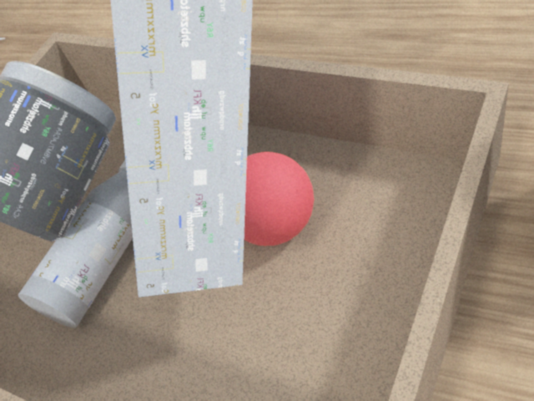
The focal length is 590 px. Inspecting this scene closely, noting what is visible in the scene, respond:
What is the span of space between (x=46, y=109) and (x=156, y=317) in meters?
0.162

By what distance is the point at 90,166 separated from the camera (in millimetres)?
408

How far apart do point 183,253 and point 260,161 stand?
0.332 feet

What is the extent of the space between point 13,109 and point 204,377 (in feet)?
0.693

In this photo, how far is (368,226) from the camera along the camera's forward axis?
427 mm

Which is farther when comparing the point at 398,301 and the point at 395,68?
the point at 395,68

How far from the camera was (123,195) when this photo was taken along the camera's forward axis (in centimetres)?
44.7

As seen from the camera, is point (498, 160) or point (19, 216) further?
point (498, 160)

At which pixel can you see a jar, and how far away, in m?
(47, 148), 0.378 m

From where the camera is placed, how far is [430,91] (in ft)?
1.312

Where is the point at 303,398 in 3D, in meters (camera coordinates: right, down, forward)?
(0.022, 0.122, 0.364)

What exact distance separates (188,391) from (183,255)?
0.110 m

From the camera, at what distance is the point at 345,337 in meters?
0.381

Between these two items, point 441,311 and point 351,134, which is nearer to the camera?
point 441,311

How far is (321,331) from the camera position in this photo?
387 mm

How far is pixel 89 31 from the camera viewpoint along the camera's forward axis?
0.674 meters

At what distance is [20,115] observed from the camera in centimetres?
37.4

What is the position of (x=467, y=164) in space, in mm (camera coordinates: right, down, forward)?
(120, -21, 350)
